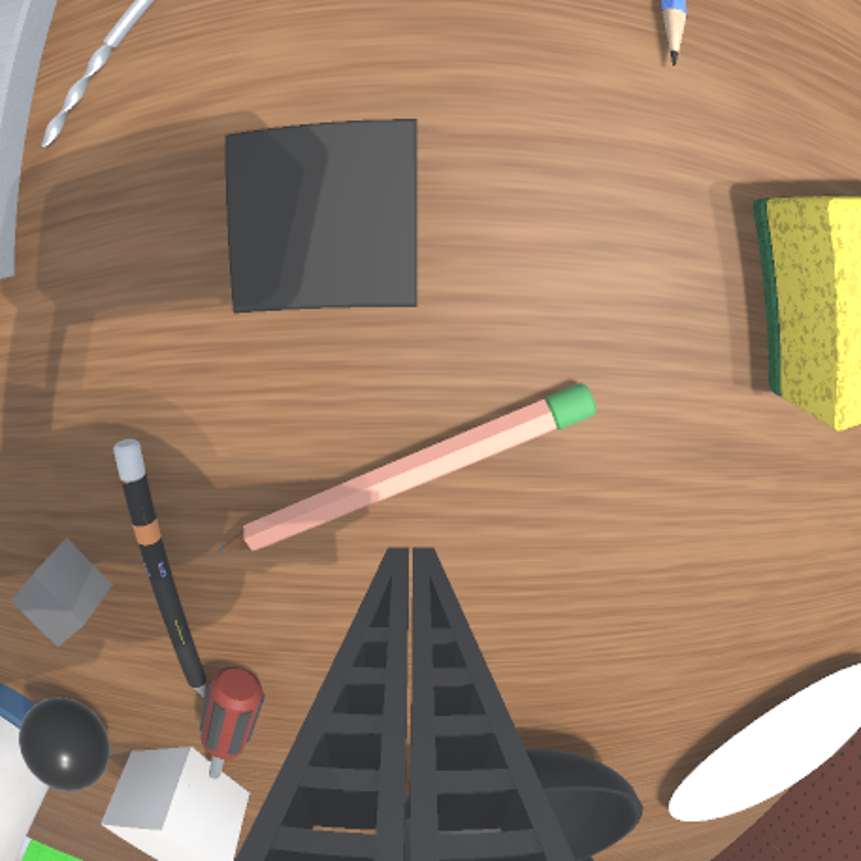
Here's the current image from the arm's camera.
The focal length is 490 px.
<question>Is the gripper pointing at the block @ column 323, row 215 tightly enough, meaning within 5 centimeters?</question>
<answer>no</answer>
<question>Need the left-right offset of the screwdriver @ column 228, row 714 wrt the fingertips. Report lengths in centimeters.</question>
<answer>7.3 left</answer>
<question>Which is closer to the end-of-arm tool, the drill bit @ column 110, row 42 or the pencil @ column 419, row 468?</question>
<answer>pencil</answer>
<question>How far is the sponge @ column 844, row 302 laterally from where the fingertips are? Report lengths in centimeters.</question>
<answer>11.1 right</answer>
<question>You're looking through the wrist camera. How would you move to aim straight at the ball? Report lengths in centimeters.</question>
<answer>17.4 left, 13.5 down</answer>
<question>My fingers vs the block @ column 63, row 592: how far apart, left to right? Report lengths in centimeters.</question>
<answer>13.1 left</answer>
